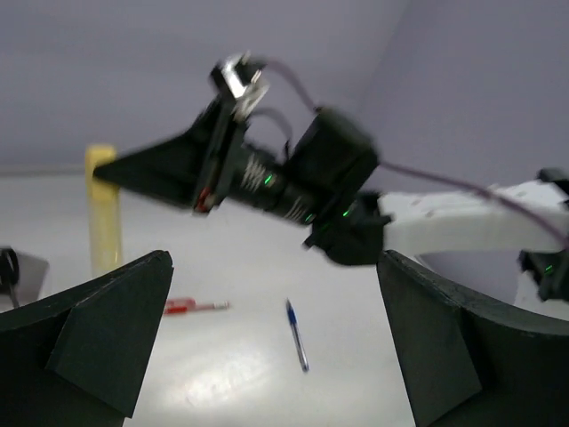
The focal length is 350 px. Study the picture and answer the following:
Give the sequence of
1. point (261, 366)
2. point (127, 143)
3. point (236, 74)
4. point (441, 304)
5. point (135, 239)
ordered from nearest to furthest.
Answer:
1. point (441, 304)
2. point (236, 74)
3. point (261, 366)
4. point (135, 239)
5. point (127, 143)

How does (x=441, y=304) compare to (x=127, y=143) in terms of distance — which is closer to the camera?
(x=441, y=304)

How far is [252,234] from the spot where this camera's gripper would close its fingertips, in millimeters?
609

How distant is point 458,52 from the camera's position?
0.826 m

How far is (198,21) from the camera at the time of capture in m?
0.672

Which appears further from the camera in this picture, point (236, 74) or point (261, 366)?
point (261, 366)

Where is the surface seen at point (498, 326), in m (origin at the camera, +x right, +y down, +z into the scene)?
(0.041, 0.021, 0.066)

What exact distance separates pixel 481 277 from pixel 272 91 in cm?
69.3

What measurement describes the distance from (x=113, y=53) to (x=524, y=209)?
68.9cm

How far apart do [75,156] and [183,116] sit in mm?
242

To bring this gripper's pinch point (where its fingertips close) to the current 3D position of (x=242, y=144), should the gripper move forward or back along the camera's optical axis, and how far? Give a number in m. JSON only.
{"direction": "forward", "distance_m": 0.155}

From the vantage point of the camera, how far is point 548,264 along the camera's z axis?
35.6 centimetres

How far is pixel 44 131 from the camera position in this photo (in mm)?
656

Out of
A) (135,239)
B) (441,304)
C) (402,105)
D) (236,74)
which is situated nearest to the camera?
(441,304)

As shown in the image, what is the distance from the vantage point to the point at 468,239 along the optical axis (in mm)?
351

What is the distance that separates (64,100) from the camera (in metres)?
0.641

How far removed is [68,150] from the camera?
0.705m

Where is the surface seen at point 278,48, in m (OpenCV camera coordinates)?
(-0.019, -0.395, 0.803)

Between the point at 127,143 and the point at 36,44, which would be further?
the point at 127,143

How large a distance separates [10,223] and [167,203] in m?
0.438

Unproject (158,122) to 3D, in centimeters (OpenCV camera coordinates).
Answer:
(-28.6, -21.4, 77.0)

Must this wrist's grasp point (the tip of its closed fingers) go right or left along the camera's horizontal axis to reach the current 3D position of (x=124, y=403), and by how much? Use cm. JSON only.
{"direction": "left", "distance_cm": 4.5}

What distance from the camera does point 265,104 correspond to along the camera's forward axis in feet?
2.924

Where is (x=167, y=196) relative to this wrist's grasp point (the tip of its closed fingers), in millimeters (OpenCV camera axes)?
(-94, -35, 142)

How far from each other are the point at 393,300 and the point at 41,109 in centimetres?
73.6

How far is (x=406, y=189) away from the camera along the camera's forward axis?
3.221 feet

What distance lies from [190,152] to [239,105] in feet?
0.194
